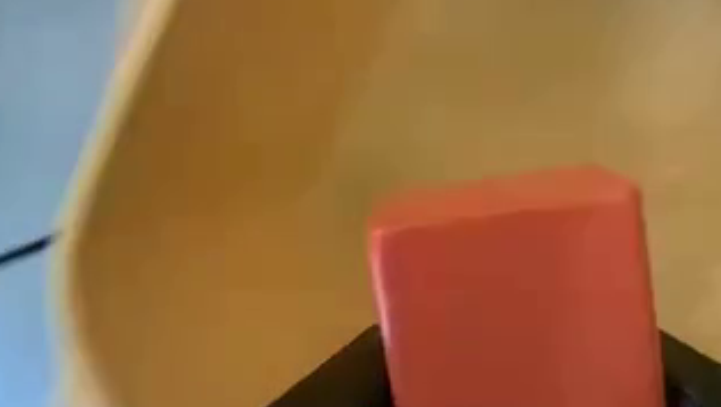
farther from lens, the small red cube at [520, 323] or the surface at [334, 221] - The surface at [334, 221].
depth of the surface at [471, 256] - 8 centimetres.
sensor-to-surface at [336, 224] distance - 17 centimetres.
the surface at [593, 37] camera depth - 15 centimetres.
shallower of the surface at [382, 366] and the surface at [497, 24] - The surface at [382, 366].
